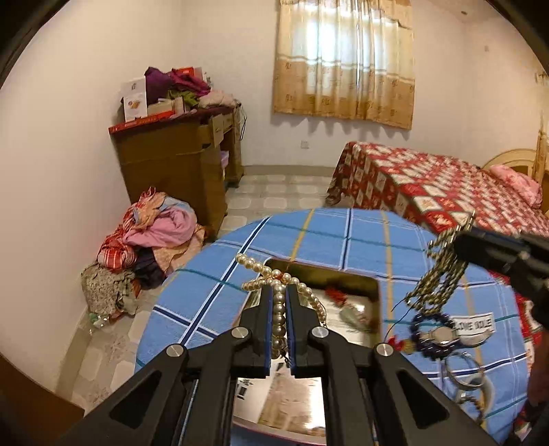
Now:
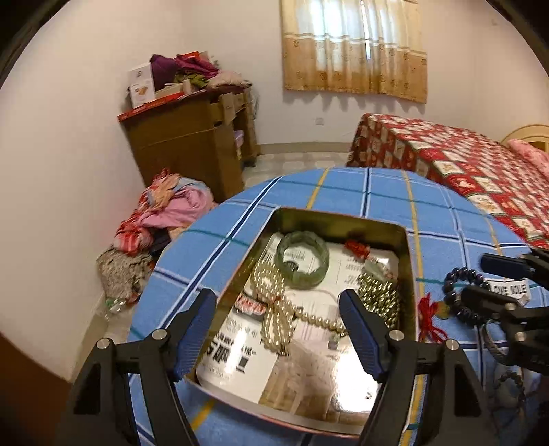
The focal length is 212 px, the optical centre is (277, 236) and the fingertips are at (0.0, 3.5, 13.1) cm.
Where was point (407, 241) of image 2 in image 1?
[379, 290]
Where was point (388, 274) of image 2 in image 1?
[361, 319]
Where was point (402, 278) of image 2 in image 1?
[373, 321]
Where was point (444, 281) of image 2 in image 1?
[411, 322]
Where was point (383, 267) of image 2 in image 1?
[357, 313]
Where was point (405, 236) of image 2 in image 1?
[377, 286]
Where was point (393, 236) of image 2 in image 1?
[367, 285]
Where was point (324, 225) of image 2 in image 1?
[307, 272]
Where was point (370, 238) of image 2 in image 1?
[347, 284]
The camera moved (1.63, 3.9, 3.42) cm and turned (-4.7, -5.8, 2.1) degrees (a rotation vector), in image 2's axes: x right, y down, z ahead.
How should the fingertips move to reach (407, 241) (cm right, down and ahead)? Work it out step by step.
In image 1: (379, 290)
Lens distortion: too large to triangulate
Depth by eye ≈ 18.0 cm
Right of the camera ≈ 12.8 cm
Down from the camera ≈ 0.5 cm
From the fingertips = (right, down, depth) − fingertips = (12.8, 0.5, 18.0) − (0.0, 3.5, 13.1) = (12.8, -3.0, 4.9) cm
If I closed now, would that point be between the fingertips? no
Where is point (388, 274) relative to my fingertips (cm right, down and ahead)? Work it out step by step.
In image 1: (361, 319)
Lens distortion: too large to triangulate
Depth by eye ≈ 19.7 cm
Right of the camera ≈ 11.6 cm
Down from the camera ≈ 4.0 cm
From the fingertips = (right, down, depth) − fingertips = (11.6, 4.0, 19.7) − (0.0, 3.5, 13.1) = (11.6, 0.5, 6.6) cm
If I closed now, would that point be between the fingertips? no
